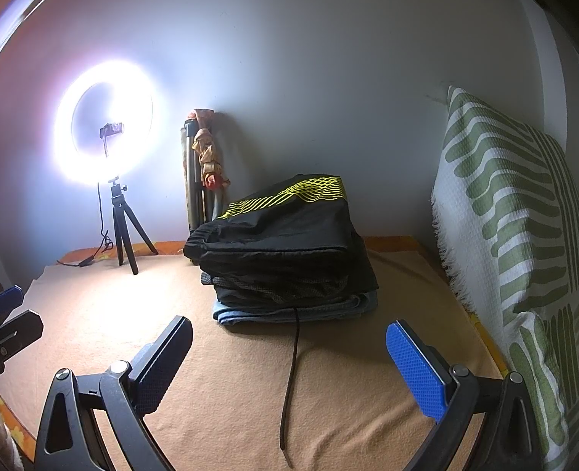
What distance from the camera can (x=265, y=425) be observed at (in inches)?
7.64

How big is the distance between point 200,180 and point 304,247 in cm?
29.8

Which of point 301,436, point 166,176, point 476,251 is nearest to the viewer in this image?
point 301,436

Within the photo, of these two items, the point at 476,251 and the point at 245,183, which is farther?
the point at 245,183

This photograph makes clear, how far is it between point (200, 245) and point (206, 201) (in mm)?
197

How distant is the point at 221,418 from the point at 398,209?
566 millimetres

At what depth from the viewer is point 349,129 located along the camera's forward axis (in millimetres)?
466

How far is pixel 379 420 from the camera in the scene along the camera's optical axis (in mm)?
189

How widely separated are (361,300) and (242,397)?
0.683 ft

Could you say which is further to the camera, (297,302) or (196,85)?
(196,85)

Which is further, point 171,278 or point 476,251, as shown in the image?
point 171,278

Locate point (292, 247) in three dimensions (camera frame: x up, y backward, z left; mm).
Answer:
(-13, -261, -3)

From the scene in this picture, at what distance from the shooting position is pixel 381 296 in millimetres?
380

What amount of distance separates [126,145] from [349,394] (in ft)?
2.15

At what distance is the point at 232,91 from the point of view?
42.7 centimetres

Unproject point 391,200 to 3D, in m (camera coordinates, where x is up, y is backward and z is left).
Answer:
(0.087, -0.538, -0.251)

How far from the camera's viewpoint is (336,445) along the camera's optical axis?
168 millimetres

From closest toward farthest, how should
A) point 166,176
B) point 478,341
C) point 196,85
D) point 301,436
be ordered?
point 301,436 < point 478,341 < point 196,85 < point 166,176

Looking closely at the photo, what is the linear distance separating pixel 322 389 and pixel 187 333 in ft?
0.70

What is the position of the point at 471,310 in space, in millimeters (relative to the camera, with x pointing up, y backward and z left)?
(-130, -318, -333)

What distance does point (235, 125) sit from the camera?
1.514 feet

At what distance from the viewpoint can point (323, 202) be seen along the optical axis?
34.7 cm

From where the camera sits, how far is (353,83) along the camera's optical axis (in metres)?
0.42
